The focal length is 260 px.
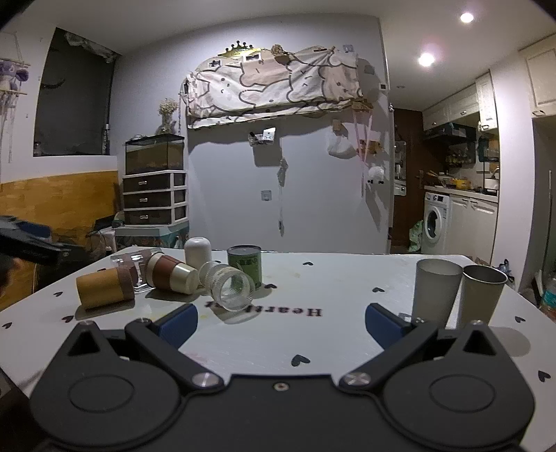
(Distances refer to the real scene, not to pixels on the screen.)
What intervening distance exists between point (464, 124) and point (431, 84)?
0.664m

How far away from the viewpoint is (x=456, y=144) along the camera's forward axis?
103.17 inches

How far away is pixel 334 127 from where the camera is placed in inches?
48.03

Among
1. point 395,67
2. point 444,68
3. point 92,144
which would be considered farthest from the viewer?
point 395,67

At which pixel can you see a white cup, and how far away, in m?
(196, 251), 0.534 m

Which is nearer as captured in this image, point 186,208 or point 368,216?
point 368,216

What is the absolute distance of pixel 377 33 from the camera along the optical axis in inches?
41.14

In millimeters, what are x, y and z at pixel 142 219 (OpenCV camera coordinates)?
(-752, -117, 1238)

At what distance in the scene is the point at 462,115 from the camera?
191.9 centimetres

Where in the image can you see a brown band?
(125, 283)

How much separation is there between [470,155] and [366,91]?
2191 mm

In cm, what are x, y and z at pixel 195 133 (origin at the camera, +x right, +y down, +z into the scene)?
(-50.2, -61.2, 132.2)

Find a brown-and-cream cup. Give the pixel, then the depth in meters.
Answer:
(170, 273), 0.485 meters

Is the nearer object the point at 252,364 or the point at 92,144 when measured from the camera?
the point at 252,364

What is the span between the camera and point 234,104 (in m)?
1.220

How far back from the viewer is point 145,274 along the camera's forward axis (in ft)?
1.623

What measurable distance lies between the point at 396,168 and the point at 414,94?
3.498 ft

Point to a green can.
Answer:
[244,264]

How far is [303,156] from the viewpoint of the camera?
128.6 centimetres

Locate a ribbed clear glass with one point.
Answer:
(231, 285)

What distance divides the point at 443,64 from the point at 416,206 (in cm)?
202.7

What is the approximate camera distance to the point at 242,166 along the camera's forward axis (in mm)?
1339

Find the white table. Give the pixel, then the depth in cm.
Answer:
(348, 289), 53.4 cm
